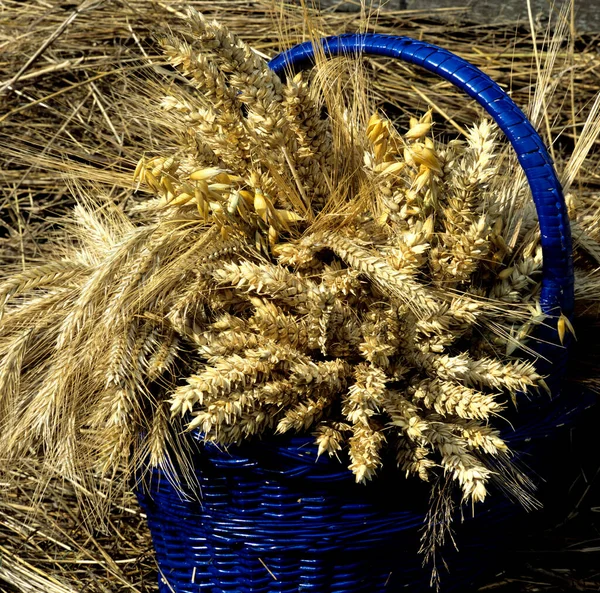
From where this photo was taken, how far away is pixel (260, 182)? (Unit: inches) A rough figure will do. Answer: 34 in
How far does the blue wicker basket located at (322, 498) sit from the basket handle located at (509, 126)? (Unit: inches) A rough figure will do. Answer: 11 in
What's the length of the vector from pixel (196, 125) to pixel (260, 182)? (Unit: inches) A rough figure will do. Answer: 2 in
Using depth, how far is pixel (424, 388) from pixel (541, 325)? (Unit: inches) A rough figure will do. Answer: 4 in
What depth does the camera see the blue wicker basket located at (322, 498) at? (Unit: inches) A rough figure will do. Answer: 33 in
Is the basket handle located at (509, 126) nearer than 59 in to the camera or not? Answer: Yep
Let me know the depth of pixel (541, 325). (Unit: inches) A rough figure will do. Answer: 33 in
